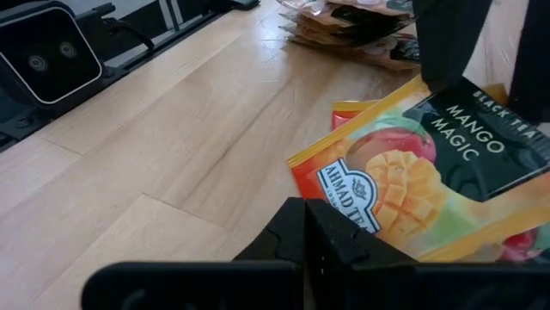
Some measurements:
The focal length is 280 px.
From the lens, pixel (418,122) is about 12 cm away.
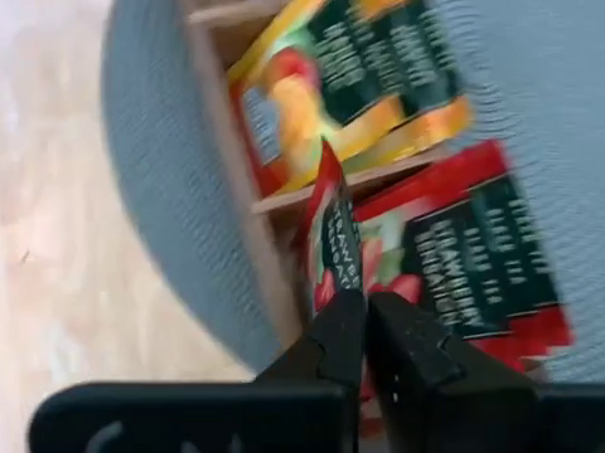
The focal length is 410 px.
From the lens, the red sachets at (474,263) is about 12 cm away.
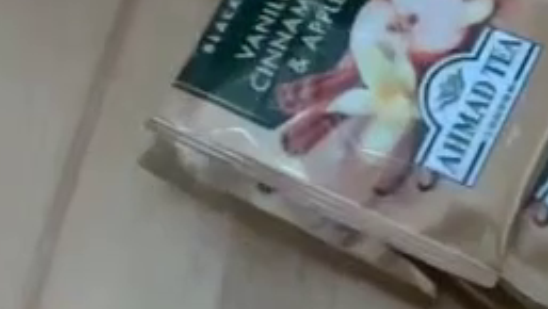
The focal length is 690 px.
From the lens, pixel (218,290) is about 16 cm away.
